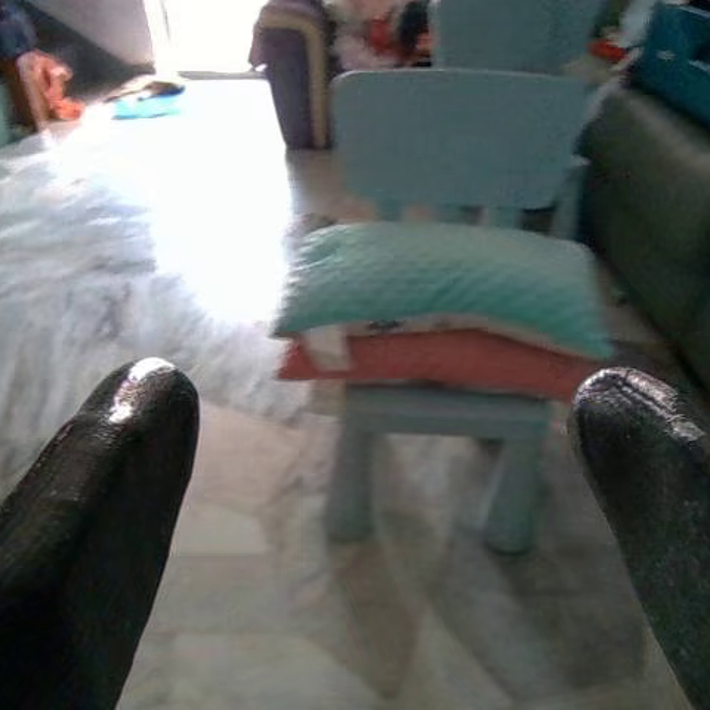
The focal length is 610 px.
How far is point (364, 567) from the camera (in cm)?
96.4
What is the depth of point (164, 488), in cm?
8.8
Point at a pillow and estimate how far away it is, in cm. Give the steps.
Position in the image: (380, 277)
Edge pixels: (292, 275), (598, 296)
Size in pixels = √((598 - 292)² + (296 - 275)²) = 307 px
True size ≈ 41.5 cm
Depth = focal length × true size / size in pixels = 610 × 41.5 / 307 = 82.5 cm
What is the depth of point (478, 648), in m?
0.870
